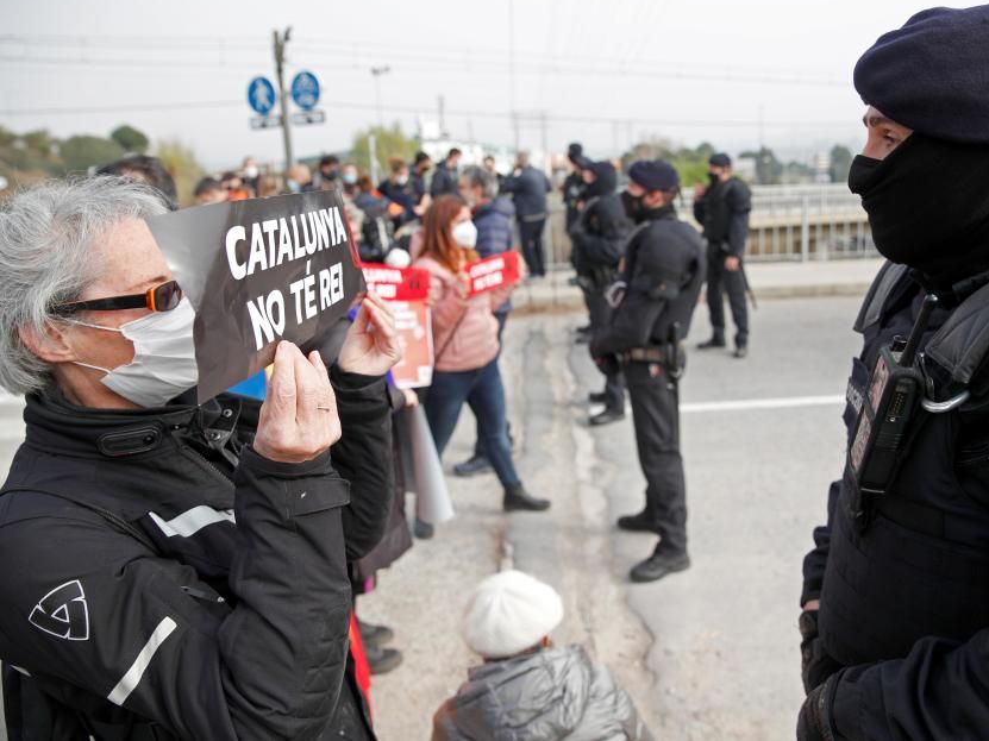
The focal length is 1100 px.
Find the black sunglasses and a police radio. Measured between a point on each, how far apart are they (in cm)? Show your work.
Black sunglasses: pixel (121, 302), depth ≈ 107.7 cm
Police radio: pixel (888, 407), depth ≈ 101.5 cm
Offset across the image ≈ 74.2 cm
Depth offset = 107.7 - 101.5 = 6.2 cm
Total distance = √(offset across the image² + depth offset²) = √(74.2² + 6.2²) = 74.5 cm
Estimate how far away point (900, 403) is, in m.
1.009
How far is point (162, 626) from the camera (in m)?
0.996
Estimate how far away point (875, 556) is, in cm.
107.1
